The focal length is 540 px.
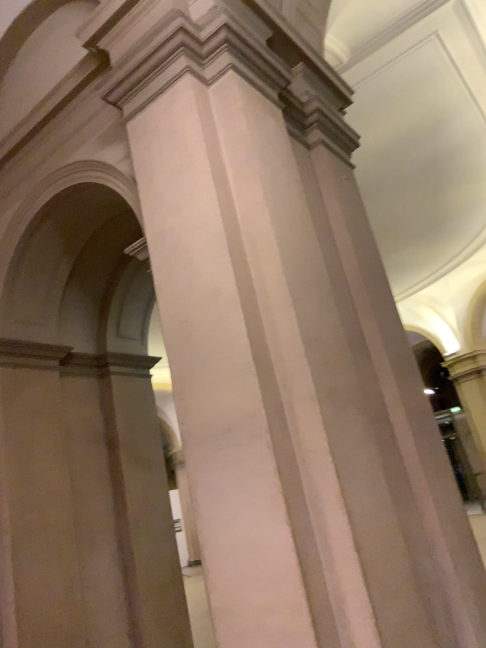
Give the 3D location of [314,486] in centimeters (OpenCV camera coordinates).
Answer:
(32, 75, 240)

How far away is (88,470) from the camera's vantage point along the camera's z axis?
4.58m

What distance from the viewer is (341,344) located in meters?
2.93

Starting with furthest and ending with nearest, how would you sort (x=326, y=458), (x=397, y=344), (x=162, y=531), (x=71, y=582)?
(x=162, y=531), (x=71, y=582), (x=397, y=344), (x=326, y=458)

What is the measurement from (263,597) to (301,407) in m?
0.82

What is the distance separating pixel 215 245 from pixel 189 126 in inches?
29.4

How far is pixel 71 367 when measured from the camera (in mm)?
4770

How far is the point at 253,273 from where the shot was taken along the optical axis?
2.78 metres

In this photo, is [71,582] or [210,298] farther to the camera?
[71,582]

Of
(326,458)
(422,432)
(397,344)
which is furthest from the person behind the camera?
(397,344)

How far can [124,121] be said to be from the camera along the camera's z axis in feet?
11.6

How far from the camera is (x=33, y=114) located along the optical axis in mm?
4320

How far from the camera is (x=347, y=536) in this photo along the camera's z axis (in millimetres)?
2309

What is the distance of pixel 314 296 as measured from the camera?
2838mm

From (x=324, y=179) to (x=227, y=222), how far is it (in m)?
1.33

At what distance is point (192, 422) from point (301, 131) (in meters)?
2.30

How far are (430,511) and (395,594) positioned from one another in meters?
0.92

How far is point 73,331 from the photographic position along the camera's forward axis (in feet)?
16.3

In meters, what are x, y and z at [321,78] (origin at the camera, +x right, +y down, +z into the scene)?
(0.65, -1.95, 4.42)

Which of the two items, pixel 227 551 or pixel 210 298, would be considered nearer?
pixel 227 551

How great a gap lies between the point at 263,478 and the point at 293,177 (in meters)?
1.81

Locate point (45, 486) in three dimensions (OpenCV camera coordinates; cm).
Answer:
(-150, 129, 412)

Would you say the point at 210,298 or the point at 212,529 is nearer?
the point at 212,529
